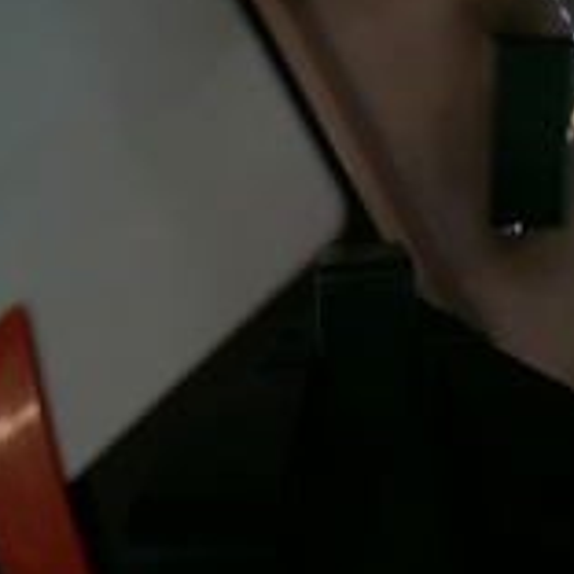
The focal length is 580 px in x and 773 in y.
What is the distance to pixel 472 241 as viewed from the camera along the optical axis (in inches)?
7.11

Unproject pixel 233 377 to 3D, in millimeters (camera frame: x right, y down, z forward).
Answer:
(-19, 24, 208)

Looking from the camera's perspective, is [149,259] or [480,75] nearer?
[480,75]

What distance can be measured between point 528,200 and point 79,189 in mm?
148

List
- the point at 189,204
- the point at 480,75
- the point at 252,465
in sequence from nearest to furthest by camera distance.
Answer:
1. the point at 252,465
2. the point at 480,75
3. the point at 189,204

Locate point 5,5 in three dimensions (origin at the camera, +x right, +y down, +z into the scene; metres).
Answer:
(-0.094, -0.071, 0.199)

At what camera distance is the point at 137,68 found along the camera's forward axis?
0.634 feet

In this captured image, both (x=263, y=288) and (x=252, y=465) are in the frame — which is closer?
(x=252, y=465)

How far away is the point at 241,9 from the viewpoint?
7.19 inches

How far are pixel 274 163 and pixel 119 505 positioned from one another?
0.387 feet

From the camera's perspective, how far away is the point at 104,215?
20.6cm

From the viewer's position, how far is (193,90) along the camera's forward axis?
0.626 ft

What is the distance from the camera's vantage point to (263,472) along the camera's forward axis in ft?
0.263

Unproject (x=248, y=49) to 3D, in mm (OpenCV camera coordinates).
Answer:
(-12, -57, 184)

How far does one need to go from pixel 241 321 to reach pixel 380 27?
0.087 meters

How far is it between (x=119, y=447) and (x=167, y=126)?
0.093 meters

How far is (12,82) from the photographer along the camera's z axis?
204mm

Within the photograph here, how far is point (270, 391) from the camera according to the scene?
10.1 centimetres

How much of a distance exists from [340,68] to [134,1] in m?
0.069

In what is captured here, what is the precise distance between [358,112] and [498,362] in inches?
3.74

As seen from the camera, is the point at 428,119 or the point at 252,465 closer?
the point at 252,465

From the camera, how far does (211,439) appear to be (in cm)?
9.0

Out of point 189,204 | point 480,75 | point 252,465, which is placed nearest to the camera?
point 252,465
